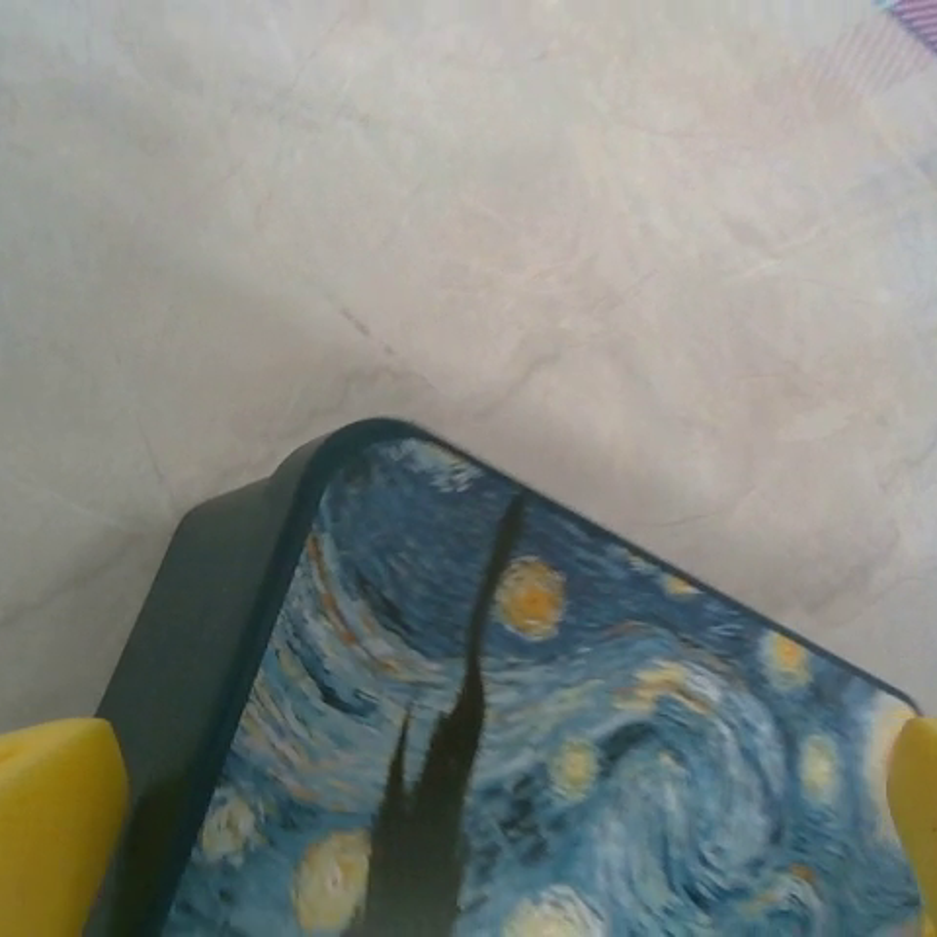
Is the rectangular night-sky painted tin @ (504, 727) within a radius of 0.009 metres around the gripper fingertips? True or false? false
